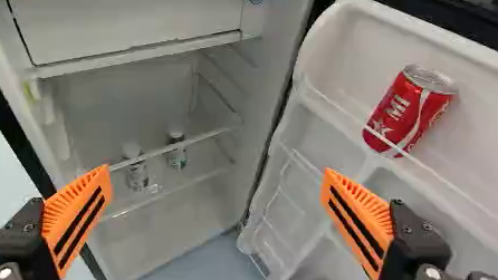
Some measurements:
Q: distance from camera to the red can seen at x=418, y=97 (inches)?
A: About 11.0 inches from the camera.
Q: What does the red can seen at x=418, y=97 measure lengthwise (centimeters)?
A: That's around 10.8 centimeters.
